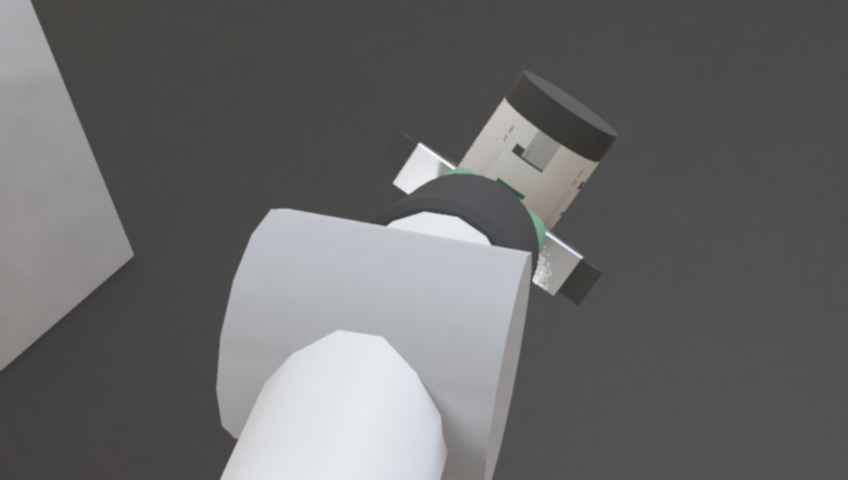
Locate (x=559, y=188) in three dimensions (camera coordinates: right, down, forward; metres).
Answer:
(0.063, -0.024, 0.523)

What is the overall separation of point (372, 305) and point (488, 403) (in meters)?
0.04

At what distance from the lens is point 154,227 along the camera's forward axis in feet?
5.54

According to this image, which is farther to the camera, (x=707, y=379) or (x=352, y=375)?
(x=707, y=379)

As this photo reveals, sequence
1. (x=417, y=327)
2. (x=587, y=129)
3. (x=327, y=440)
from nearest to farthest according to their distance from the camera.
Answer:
(x=327, y=440)
(x=417, y=327)
(x=587, y=129)

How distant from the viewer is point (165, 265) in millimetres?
1646

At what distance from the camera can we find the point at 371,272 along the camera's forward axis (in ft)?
0.95

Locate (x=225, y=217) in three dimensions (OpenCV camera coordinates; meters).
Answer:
(-0.298, -0.034, 1.695)

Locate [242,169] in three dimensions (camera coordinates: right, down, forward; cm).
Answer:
(-28.1, -10.9, 174.9)

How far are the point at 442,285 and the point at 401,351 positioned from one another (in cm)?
2.0

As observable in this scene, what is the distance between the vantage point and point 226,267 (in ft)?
5.38

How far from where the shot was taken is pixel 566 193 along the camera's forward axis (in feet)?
1.73

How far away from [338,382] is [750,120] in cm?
161.7

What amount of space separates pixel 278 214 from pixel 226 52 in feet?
5.41

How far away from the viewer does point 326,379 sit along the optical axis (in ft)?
0.89

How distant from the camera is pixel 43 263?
1.50 metres

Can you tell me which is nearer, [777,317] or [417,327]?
[417,327]

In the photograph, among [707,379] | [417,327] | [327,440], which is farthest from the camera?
[707,379]

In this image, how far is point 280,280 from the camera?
28.9 cm

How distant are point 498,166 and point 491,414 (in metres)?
0.26

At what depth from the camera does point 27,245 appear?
57.43 inches

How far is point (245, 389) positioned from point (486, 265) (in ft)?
0.23

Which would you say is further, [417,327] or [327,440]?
[417,327]
